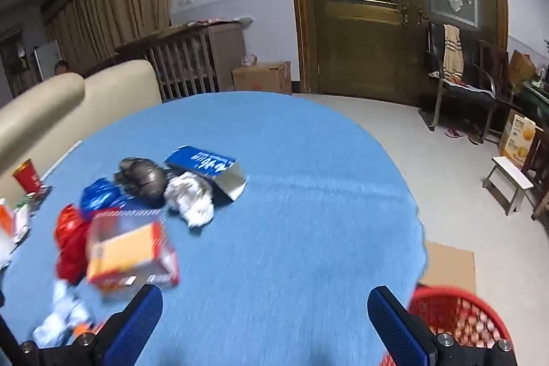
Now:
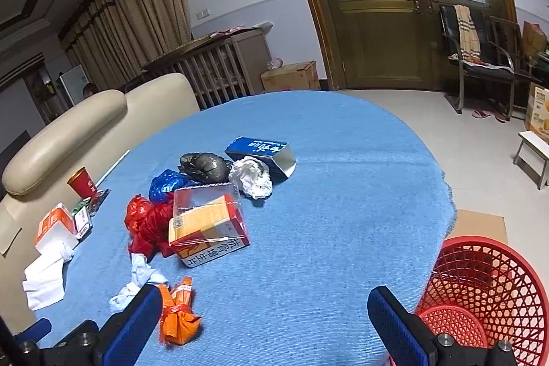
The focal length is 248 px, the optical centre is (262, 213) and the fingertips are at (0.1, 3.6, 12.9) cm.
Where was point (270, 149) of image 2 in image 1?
[214, 166]
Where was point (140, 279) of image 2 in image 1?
[62, 313]
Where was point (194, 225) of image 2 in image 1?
[114, 260]
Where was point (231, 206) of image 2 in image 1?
[156, 243]
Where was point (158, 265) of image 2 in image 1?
[84, 294]
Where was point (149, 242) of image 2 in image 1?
[76, 265]
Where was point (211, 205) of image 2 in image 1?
[136, 235]
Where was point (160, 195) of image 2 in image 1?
[88, 211]
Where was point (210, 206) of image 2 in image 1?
[135, 237]
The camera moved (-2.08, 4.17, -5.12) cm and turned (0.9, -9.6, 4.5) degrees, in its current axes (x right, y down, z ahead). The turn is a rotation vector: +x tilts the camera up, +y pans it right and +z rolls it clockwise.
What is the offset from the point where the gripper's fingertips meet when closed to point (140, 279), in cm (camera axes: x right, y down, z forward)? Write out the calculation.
In image 1: (62, 313)
Lens distortion: too large to triangulate
Depth ~ 24.8 cm
Right of the camera ~ -13.7 cm
Down from the camera ~ 7.5 cm
From the fingertips = (right, down, depth) - fingertips = (-13.7, 7.5, 24.8) - (0.1, 3.6, 12.9) = (-13.8, 3.9, 11.9) cm
Is that point where the fingertips would close? no
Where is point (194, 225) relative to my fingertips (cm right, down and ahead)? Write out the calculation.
In image 1: (114, 260)
Lens distortion: too large to triangulate
Depth ~ 26.3 cm
Right of the camera ~ -7.4 cm
Down from the camera ~ 1.3 cm
From the fingertips = (right, down, depth) - fingertips = (-7.4, 1.3, 26.3) - (0.1, 3.6, 12.9) = (-7.5, -2.3, 13.4) cm
Is that point where the fingertips would close? no
